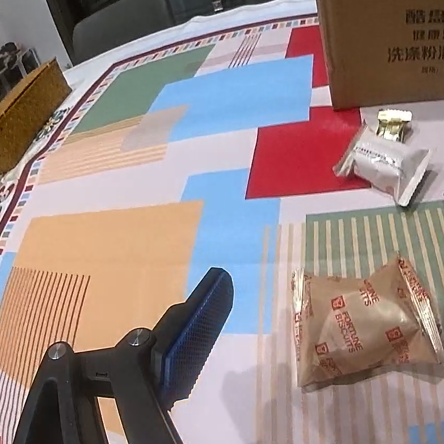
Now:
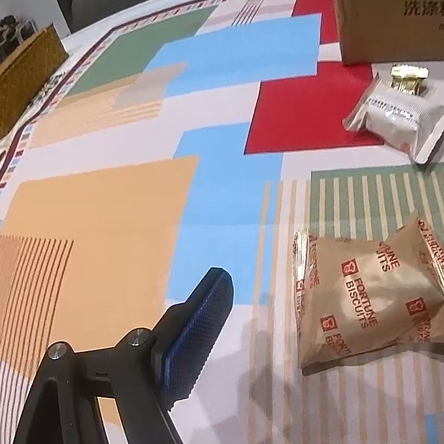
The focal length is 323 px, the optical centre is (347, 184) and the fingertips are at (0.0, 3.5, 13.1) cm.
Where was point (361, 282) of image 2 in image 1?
[348, 315]
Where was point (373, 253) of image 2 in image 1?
[357, 290]
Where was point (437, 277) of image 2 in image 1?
[413, 309]
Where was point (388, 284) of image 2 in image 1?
[370, 315]
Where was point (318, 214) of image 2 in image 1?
[312, 254]
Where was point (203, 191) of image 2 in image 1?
[209, 233]
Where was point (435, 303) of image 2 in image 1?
[411, 332]
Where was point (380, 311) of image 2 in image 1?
[364, 338]
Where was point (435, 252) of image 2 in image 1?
[413, 287]
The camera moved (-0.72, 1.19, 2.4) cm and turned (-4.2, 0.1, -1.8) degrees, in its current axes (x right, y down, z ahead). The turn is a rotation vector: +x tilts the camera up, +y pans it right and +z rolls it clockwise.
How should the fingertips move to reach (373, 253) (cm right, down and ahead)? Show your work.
Match in image 1: (357, 290)
Lens distortion: small
Without the rotation = (357, 290) rotated by (4.2, -0.1, 1.8) degrees = (353, 265)
Parallax in x = 353 - 373 = -20 px
Pixels from centre = 353 - 347 = 6 px
Depth = (focal length * move right - pixels from centre * move ahead) / parallax = (323 * (-0.72) - 6 * 2.4) / (-20) = (-232.56 - 14.4) / (-20) = -246.96 / (-20) = 12.3 cm
Right of the camera = (x - centre x) * depth / focal length = (373 - 347) * 12.3 / 323 = 1.0 cm
Down from the camera = (y - centre y) * depth / focal length = (253 - 184) * 12.3 / 323 = 2.6 cm
Offset = (right, down, depth) - fingertips = (1.0, 2.6, 12.3) - (0.0, 3.5, 13.1) = (1.0, -0.9, -0.8) cm
If I closed now, would that point be between the fingertips? yes
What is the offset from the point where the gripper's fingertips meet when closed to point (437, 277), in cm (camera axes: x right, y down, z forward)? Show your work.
Match in image 1: (413, 309)
Lens distortion: noticeable, but triangulation still works here
Without the rotation = (413, 309) rotated by (4.2, -0.1, 1.8) degrees = (407, 284)
Parallax in x = 407 - 437 = -30 px
Pixels from centre = 407 - 347 = 60 px
Depth = (focal length * move right - pixels from centre * move ahead) / parallax = (323 * (-0.72) - 60 * 2.4) / (-30) = (-232.56 - 144) / (-30) = -376.56 / (-30) = 12.6 cm
Right of the camera ~ 3.7 cm
Down from the camera ~ 3.8 cm
Offset = (right, down, depth) - fingertips = (3.7, 3.8, 12.6) - (0.0, 3.5, 13.1) = (3.7, 0.3, -0.5) cm
If I closed now, would that point be between the fingertips? maybe
